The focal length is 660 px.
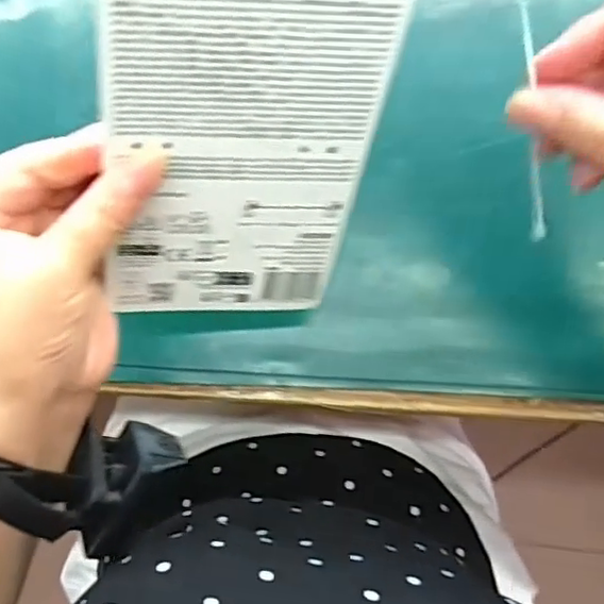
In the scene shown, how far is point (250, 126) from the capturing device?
9.87 inches

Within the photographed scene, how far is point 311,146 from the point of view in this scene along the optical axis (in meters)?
0.262

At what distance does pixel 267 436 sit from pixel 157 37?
30.8 cm

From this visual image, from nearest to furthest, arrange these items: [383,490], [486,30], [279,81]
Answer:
[279,81] → [486,30] → [383,490]

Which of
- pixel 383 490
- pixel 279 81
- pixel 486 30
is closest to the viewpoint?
pixel 279 81

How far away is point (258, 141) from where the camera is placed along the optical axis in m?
0.256

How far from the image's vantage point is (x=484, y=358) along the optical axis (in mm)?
370

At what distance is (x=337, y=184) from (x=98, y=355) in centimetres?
12.1

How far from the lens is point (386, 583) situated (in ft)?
0.953

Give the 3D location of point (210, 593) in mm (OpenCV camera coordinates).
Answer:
(-39, 122, 260)

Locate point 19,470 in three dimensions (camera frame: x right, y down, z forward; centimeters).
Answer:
(-12.2, 7.3, 26.4)

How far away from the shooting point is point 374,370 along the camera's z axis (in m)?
0.369

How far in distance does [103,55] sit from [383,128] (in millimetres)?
206

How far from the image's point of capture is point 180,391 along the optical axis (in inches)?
14.37

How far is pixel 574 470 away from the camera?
0.679 m

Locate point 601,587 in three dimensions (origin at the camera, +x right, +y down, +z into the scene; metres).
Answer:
(0.268, 0.267, 0.632)

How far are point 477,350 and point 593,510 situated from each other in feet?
1.225

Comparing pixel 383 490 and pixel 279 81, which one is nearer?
pixel 279 81

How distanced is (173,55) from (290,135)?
0.174 feet

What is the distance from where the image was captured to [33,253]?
241mm

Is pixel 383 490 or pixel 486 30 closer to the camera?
pixel 486 30

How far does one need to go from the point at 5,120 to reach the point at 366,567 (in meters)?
0.335
